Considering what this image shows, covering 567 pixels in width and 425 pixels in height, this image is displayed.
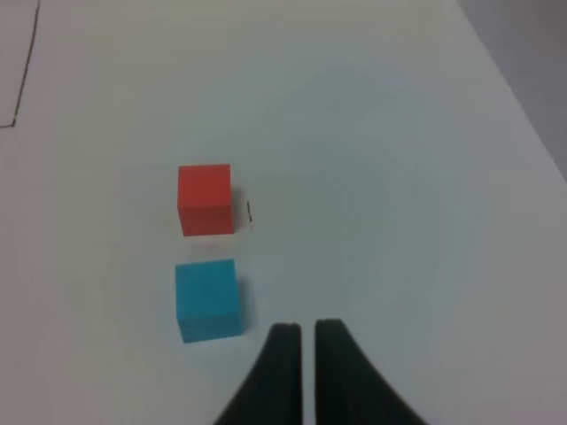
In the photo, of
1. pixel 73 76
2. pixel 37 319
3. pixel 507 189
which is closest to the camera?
pixel 37 319

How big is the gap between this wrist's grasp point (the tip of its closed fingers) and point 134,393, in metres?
0.257

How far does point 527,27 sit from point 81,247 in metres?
0.437

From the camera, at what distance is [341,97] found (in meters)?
0.522

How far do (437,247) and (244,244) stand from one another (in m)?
0.148

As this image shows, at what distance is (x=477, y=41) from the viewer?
1.898 ft

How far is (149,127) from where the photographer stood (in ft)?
1.615

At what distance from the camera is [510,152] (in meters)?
0.475

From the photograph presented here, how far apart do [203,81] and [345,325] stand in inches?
11.55

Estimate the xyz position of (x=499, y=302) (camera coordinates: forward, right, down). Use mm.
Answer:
(384, 155, 62)

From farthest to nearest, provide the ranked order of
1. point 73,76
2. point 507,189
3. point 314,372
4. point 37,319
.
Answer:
point 73,76, point 507,189, point 37,319, point 314,372

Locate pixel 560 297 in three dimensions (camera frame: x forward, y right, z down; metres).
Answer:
(0.386, 0.199, 0.059)

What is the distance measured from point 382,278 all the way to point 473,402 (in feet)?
0.334

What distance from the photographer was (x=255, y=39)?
0.579 metres

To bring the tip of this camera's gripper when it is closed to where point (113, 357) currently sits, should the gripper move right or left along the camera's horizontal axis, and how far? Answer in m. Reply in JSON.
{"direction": "left", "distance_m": 0.116}

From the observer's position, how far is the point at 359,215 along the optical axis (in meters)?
0.432

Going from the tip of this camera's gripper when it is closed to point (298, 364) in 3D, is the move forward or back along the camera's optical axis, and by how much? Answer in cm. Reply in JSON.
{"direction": "back", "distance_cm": 2.1}

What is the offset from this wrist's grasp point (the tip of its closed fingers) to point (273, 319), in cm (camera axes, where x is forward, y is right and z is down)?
(25.5, -1.0, 4.2)

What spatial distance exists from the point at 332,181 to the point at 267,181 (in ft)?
0.181

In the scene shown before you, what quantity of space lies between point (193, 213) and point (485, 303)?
0.220m

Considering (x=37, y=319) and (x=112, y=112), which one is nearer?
(x=37, y=319)

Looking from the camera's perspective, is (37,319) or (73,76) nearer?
(37,319)

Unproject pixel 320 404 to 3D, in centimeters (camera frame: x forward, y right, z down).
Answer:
(10.3, 0.7, 3.6)

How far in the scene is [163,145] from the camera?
0.478 meters

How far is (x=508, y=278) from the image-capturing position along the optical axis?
15.59 inches

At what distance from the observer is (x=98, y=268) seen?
399 mm

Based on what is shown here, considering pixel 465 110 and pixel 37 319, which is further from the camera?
pixel 465 110
